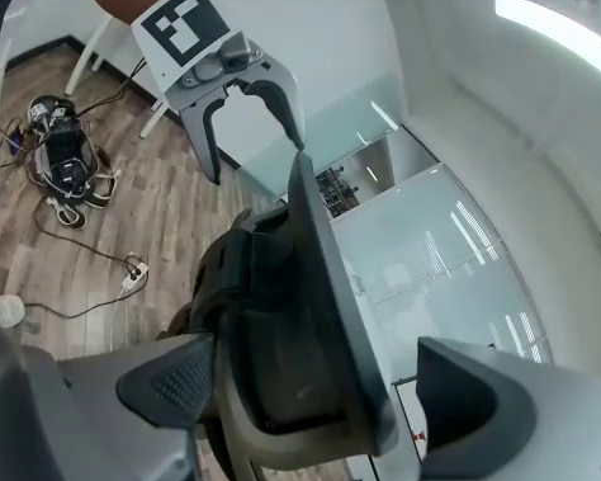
How far is the surface at (422,164) from where the picture was taken? 212 cm.
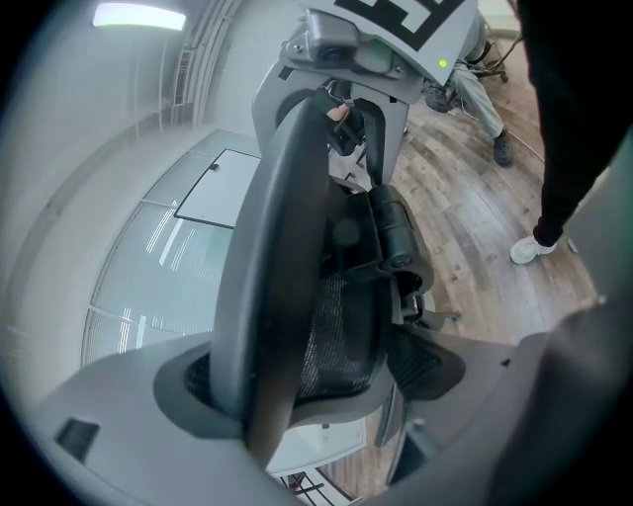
How far is the surface at (350,151) from where the picture was taken? 143 cm.
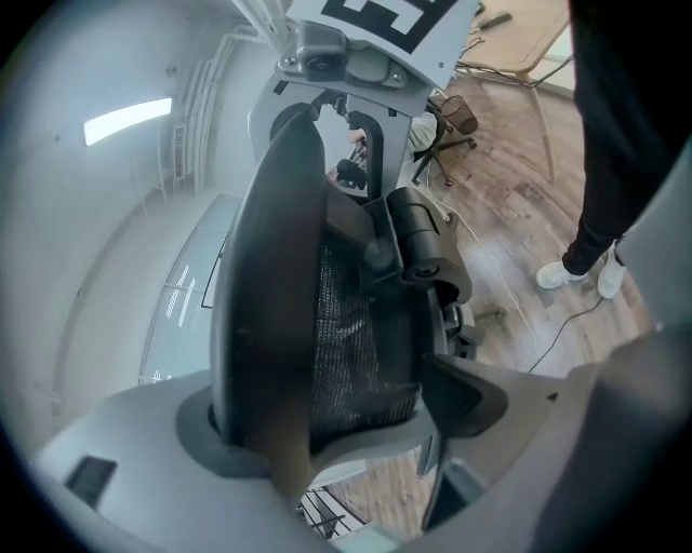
How far is the surface at (201,281) from where the picture was taken? 161 cm.
